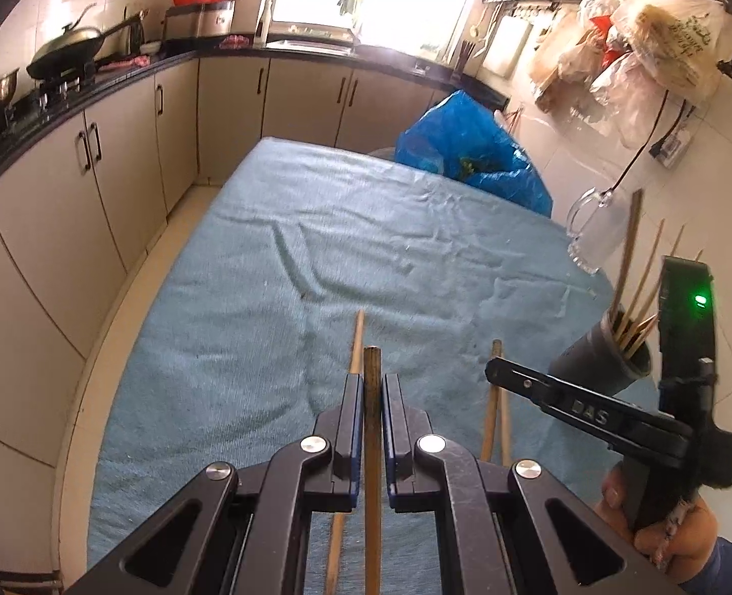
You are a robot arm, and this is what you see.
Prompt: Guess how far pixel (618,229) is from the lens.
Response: 40.5 cm

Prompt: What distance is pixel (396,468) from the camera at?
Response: 7.1 cm

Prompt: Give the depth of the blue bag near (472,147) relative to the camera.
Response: 72.6 cm

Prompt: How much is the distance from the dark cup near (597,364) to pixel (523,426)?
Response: 9.3 cm

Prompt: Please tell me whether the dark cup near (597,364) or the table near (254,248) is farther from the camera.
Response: the table

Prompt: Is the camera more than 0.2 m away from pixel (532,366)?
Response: yes

